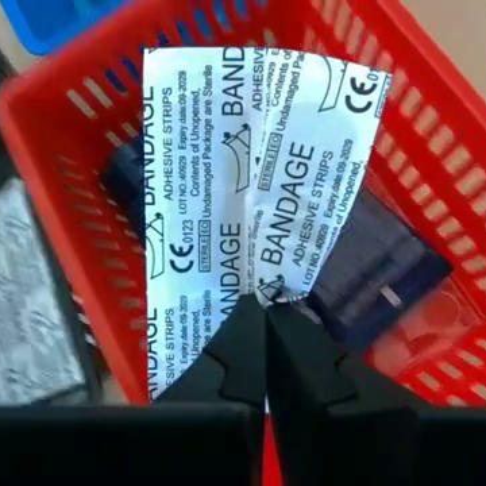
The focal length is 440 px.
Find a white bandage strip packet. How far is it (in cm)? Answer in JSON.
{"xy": [246, 191], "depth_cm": 10.0}
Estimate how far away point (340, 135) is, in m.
0.10
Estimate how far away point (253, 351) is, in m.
0.07
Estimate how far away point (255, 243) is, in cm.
10.2
